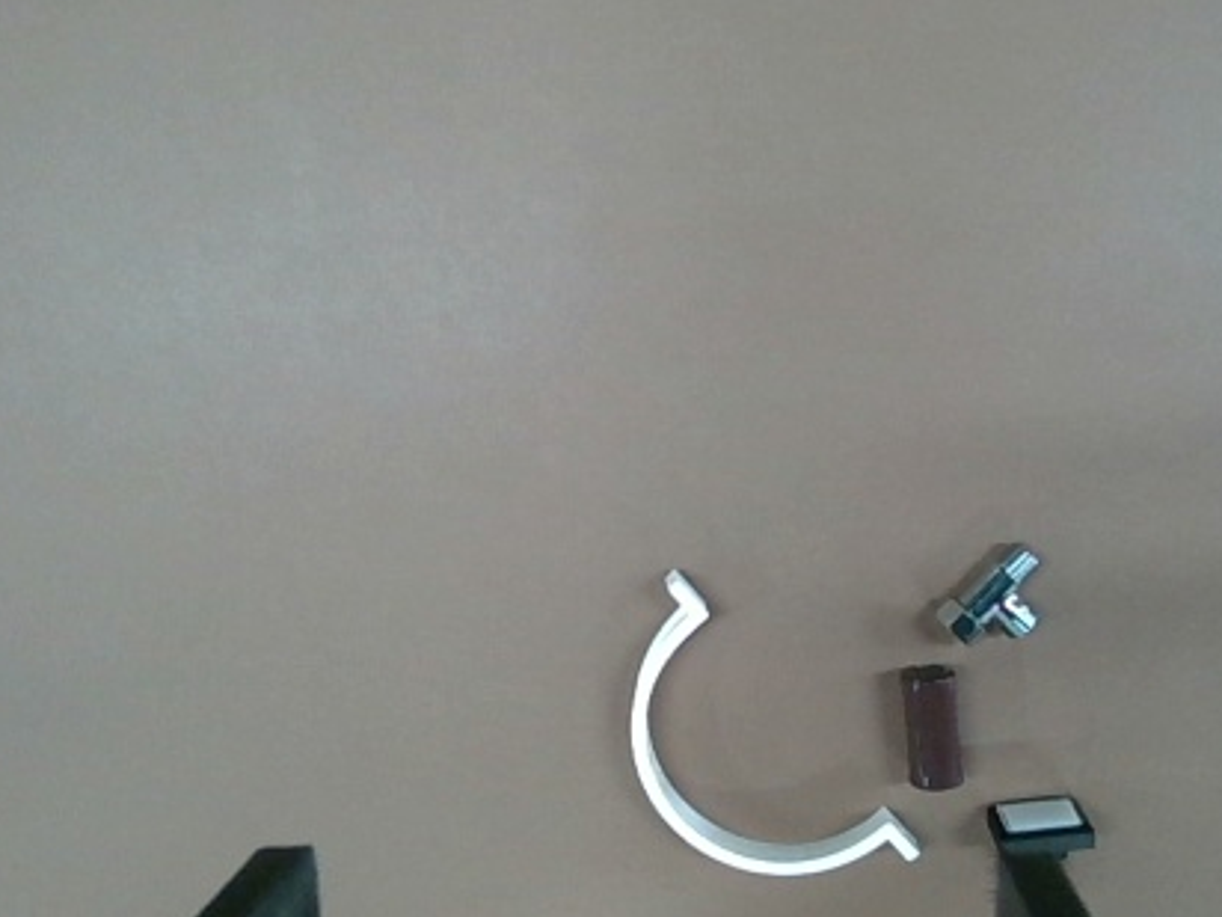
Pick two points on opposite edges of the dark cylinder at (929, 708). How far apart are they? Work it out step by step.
True size: about 6.6 cm
Opposite edges: (926, 664), (937, 788)
Size in the image = sqrt((937 - 926)^2 + (788 - 664)^2) = 124 px
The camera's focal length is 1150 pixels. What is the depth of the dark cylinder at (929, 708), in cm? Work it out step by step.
Depth = focal length * true size / size in the image = 1150 * 6.6 / 124 = 61.2 cm
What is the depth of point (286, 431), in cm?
60.6
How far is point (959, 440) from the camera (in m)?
0.611
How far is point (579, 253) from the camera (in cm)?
59.7
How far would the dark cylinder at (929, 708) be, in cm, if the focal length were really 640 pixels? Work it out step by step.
Depth = focal length * true size / size in the image = 640 * 6.6 / 124 = 34.1 cm
